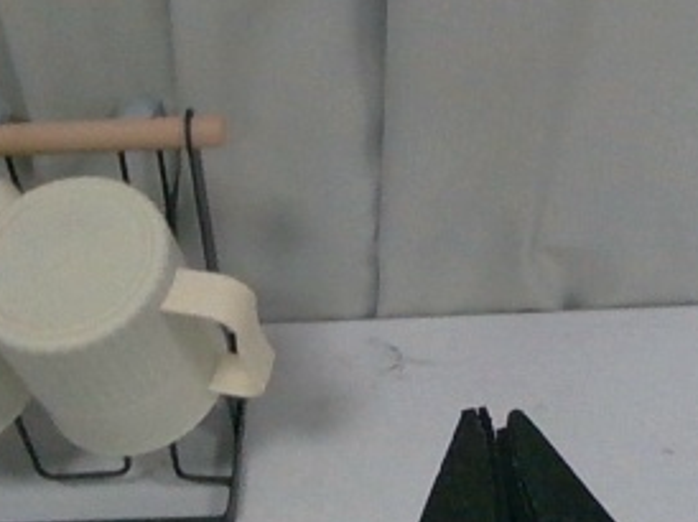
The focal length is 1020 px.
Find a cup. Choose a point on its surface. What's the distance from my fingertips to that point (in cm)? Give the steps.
Where the fingertips would meet: at (450, 431), depth ≈ 10.0 cm
Cup: at (128, 342), depth ≈ 35.8 cm
Ahead = object depth - fingertip depth = 35.8 - 10.0 = 25.8 cm
Right of the fingertips ≈ -9.3 cm
Down from the fingertips ≈ 2.7 cm
Total distance = √(ahead² + right² + down²) = √(25.8² + (-9.3)² + 2.7²) = 27.6 cm
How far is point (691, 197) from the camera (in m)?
0.53
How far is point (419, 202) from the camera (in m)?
0.52
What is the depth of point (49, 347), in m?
0.35
